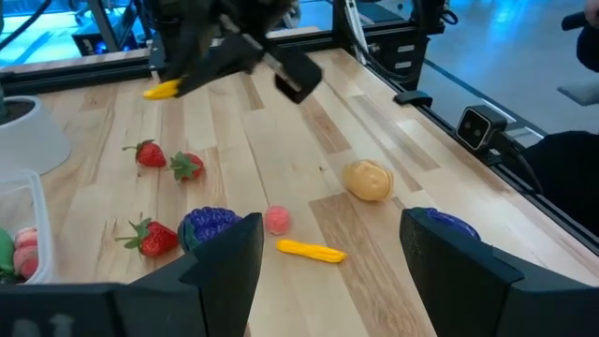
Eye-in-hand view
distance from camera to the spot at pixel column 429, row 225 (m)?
~0.091 meters
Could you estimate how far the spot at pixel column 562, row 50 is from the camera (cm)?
~289.4 centimeters
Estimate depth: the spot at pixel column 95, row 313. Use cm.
~3.6 centimeters
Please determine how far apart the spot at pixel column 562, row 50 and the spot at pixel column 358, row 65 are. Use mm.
~3417 millimeters
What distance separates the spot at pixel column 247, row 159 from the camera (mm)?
~406 millimeters
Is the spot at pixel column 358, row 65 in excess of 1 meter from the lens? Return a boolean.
false
